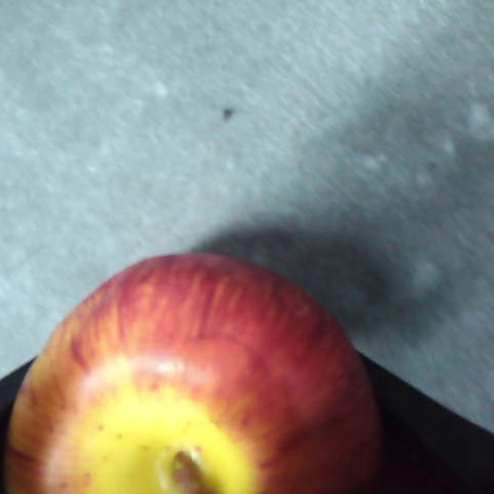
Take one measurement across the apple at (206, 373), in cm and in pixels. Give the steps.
True span ≈ 5.9 cm
Edge pixels: (28, 373), (364, 373)
Span in pixels = 364 - 28 = 336 px
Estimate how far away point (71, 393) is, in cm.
7.4
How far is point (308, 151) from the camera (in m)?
0.132
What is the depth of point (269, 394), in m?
0.069
